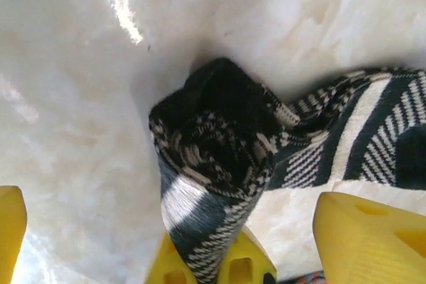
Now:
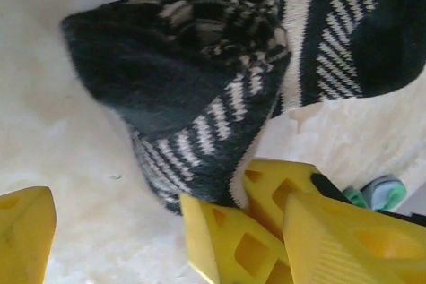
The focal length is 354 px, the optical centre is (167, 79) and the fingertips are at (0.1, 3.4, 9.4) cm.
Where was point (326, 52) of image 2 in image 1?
[375, 143]
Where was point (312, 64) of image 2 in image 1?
[362, 149]
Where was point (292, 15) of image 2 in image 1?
[360, 111]
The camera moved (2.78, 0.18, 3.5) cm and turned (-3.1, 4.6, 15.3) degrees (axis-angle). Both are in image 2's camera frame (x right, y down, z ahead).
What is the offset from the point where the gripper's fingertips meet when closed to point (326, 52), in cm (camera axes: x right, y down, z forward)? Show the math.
Match in image 1: (375, 143)
Lens distortion: too large to triangulate
Depth ≈ 15.0 cm
Right of the camera = (x - centre x) × depth / focal length = (326 - 167) × 15.0 / 354 = 6.7 cm
Down from the camera = (y - centre y) × depth / focal length = (52 - 79) × 15.0 / 354 = -1.1 cm
Offset = (right, down, depth) - fingertips = (6.7, -1.1, 15.0) - (0.1, 3.4, 9.4) = (6.6, -4.5, 5.6) cm
If I closed now, would that point be between the fingertips? no
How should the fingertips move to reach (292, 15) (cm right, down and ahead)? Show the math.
Match in image 1: (360, 111)
Lens distortion: small
Without the rotation = (360, 111) rotated by (3.1, -4.6, -15.3) degrees = (324, 45)
Parallax in x = 324 - 292 = 32 px
Pixels from centre = 324 - 167 = 157 px
Depth = (focal length × move right - pixels from centre × move ahead) / parallax = (354 × 2.78 - 157 × 3.5) / 32 = (984.12 - 549.5) / 32 = 434.62 / 32 = 13.6 cm
Right of the camera = (x - centre x) × depth / focal length = (292 - 167) × 13.6 / 354 = 4.8 cm
Down from the camera = (y - centre y) × depth / focal length = (15 - 79) × 13.6 / 354 = -2.5 cm
Offset = (right, down, depth) - fingertips = (4.8, -2.5, 13.6) - (0.1, 3.4, 9.4) = (4.7, -5.9, 4.2) cm
If I closed now, would that point be between the fingertips? no
